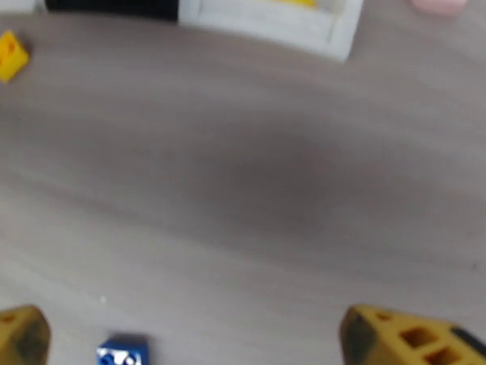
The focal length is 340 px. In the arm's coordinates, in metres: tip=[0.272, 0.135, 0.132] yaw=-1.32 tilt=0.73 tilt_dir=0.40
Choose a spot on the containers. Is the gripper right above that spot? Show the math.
Containers: pixel (265, 18)
Spot straight below the gripper: (227, 286)
Gap right in the picture ≈ 0.033 m
Gap up in the picture ≈ 0.167 m
Picture right, in the arm's axes = (cos(yaw), sin(yaw)) = (cos(-1.32), sin(-1.32)) = (0.248, -0.969)
Picture up, in the arm's axes = (-sin(yaw), cos(yaw)) = (0.969, 0.248)
Move = gap right × picture right + gap up × picture up = 0.033 × (0.248, -0.969) + 0.167 × (0.969, 0.248) = (0.170, 0.009) m
New position = tip + move = (0.272, 0.135) + (0.170, 0.009) = (0.442, 0.144) m
Length of the move = √(0.170² + 0.009²) = 0.170 m
Lined up (within 0.02 m)? 0.170 ≥ 0.02, so no
